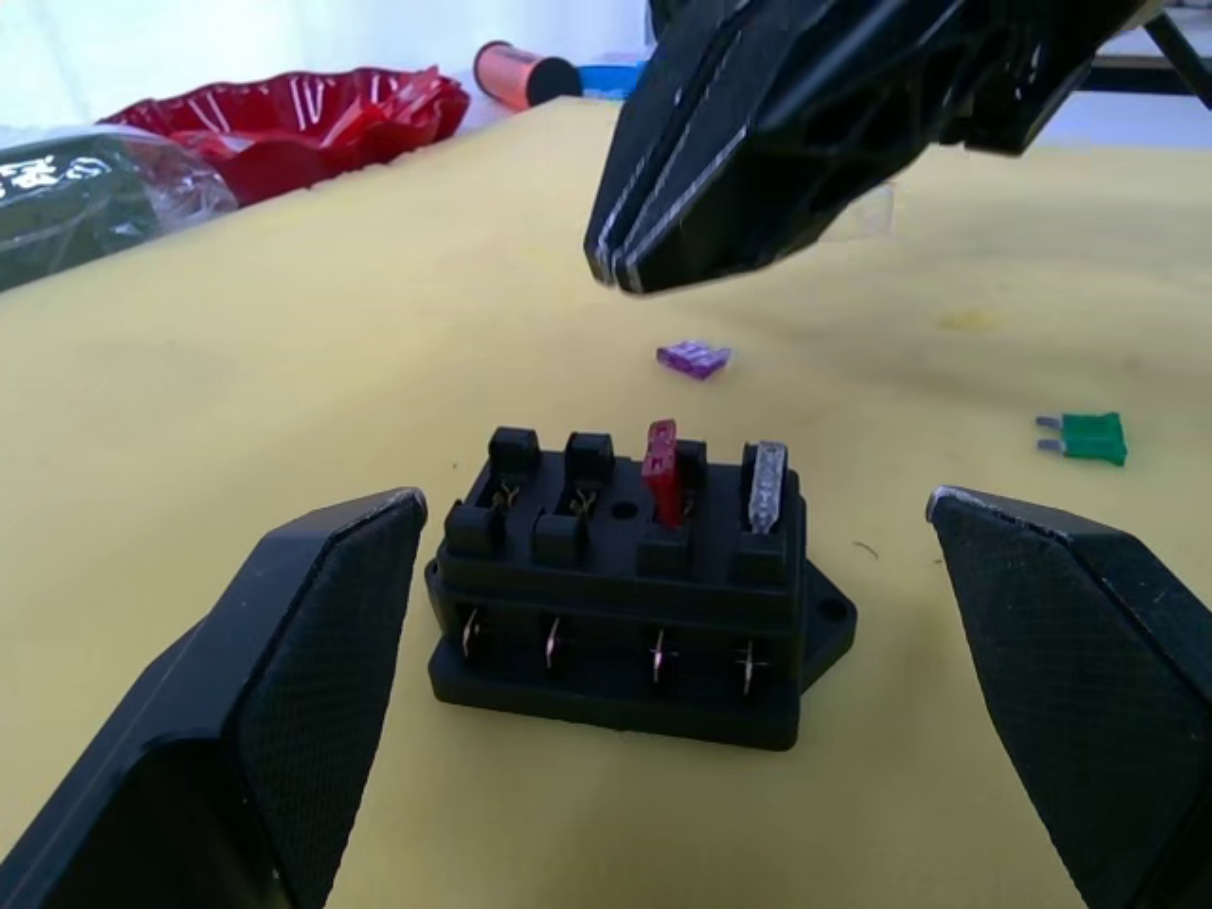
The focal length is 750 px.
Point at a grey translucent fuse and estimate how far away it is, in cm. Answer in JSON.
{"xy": [767, 485], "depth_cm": 12.8}
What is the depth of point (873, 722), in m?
0.132
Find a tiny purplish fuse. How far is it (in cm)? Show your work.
Location: (695, 358)
Opposite edges: (658, 348), (723, 367)
Apparent span = √((723 − 658)² + (367 − 348)²) = 68 px
True span ≈ 2.1 cm
Depth = focal length × true span / apparent span = 750 × 2.1 / 68 = 23.2 cm
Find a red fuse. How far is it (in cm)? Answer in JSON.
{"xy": [661, 472], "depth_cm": 13.5}
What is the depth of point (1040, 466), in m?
0.186
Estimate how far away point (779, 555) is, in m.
0.118
